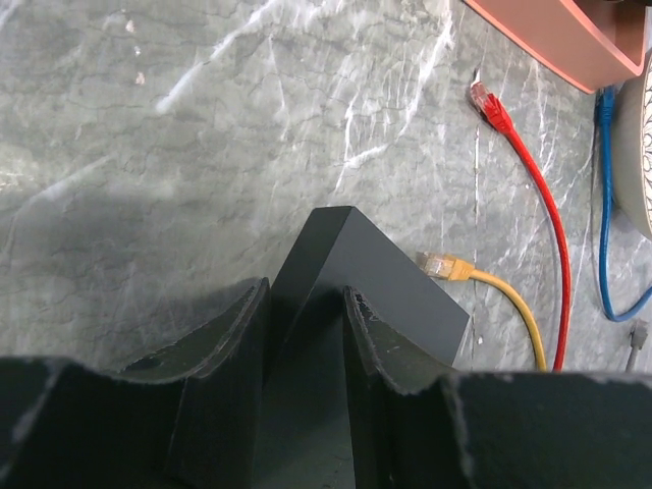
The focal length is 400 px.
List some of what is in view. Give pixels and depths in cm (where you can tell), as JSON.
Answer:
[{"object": "blue cable", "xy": [603, 204]}, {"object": "loose red plug", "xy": [486, 102], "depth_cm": 24.2}, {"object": "switch", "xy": [377, 265], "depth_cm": 16.0}]

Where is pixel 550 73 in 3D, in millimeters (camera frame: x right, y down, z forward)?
(179, -137, 312)

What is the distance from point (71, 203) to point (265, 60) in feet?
0.289

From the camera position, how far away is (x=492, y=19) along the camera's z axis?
0.253 m

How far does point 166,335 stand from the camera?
13.6 centimetres

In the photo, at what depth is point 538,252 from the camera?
0.309 m

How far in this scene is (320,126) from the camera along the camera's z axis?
0.569ft

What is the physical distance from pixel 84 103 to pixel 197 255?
0.191ft

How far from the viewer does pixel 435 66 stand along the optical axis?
0.222m

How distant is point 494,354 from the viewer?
0.272m

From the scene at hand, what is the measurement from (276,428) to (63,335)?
0.240 ft

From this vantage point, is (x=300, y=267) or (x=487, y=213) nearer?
(x=300, y=267)

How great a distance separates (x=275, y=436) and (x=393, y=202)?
123mm

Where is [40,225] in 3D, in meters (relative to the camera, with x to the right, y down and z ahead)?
(-0.081, -0.006, 0.113)

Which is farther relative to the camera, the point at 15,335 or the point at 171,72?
the point at 171,72

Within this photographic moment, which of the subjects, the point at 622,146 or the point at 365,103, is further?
the point at 622,146

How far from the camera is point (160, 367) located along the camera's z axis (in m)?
0.073

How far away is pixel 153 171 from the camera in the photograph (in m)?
0.131
